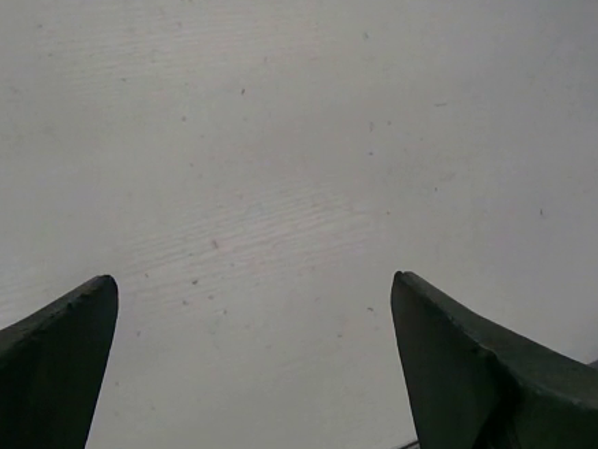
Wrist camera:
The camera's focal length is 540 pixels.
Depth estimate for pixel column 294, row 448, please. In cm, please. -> 42.2cm
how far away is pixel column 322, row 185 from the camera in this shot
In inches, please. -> 15.3in
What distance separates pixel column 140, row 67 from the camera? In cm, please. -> 32.9cm
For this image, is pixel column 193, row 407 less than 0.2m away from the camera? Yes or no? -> No
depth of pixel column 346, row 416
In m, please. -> 0.434m
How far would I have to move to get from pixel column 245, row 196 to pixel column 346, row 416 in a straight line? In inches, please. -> 7.8in
